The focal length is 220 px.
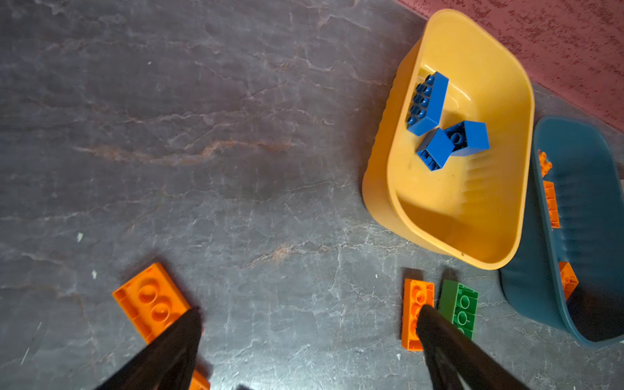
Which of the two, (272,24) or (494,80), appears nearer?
(272,24)

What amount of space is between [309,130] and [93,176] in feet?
0.635

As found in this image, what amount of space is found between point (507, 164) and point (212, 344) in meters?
0.353

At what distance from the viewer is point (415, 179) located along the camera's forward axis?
0.270 m

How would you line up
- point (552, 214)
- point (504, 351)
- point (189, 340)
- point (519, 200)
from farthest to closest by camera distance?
point (552, 214), point (504, 351), point (519, 200), point (189, 340)

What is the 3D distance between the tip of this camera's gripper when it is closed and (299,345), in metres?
0.137

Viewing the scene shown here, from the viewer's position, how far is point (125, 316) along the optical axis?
6.69 inches

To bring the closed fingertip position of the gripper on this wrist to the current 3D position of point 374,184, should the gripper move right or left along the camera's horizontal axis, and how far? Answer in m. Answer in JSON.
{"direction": "right", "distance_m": 0.063}

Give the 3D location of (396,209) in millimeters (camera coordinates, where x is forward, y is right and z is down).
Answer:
(180, 71, 12)

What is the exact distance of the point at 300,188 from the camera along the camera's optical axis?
0.227 meters

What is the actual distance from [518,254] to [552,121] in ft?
0.528

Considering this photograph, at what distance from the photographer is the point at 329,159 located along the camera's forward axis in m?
0.242

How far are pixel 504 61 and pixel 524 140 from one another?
94 millimetres

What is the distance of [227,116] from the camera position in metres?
0.216

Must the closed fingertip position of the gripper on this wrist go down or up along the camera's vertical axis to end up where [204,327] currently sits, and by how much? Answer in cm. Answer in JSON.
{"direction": "down", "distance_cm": 5.4}

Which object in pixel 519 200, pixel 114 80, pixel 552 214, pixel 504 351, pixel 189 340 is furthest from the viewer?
pixel 552 214

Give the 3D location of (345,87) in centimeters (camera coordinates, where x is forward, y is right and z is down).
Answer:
(26.4, 4.3, -11.8)

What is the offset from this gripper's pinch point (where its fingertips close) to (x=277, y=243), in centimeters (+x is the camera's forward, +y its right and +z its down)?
(11.8, -3.1, -0.6)

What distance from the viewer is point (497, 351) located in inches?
10.71

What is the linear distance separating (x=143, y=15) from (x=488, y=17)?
0.459m

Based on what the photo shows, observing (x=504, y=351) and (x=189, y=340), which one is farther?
(x=504, y=351)

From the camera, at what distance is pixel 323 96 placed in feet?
0.830

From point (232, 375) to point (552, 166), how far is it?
19.98 inches

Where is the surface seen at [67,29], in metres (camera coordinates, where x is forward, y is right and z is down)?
(0.187, -0.207, -0.132)

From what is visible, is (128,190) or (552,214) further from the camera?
(552,214)

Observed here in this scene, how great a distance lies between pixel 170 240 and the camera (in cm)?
18.6

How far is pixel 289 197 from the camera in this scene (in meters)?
0.223
